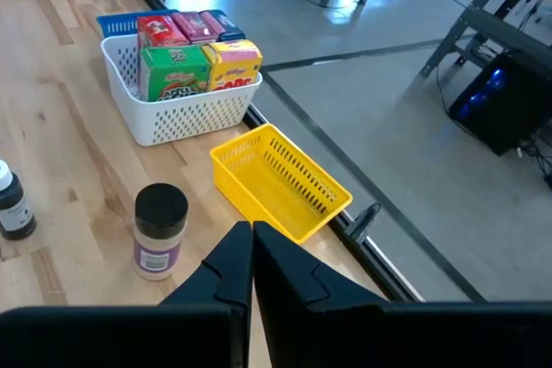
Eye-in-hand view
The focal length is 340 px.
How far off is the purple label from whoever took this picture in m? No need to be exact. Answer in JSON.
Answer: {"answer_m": 0.32}
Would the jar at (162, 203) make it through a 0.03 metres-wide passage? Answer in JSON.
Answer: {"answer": false}
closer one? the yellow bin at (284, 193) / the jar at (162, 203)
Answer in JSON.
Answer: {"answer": "jar"}
